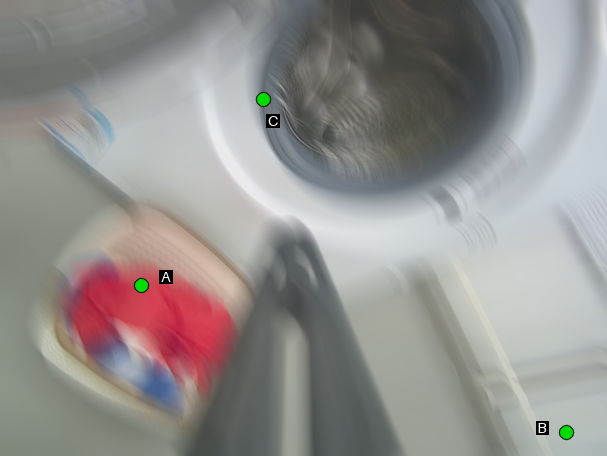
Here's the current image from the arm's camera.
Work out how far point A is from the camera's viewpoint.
44.5 cm

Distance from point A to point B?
225.6 cm

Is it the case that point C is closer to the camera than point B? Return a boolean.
True

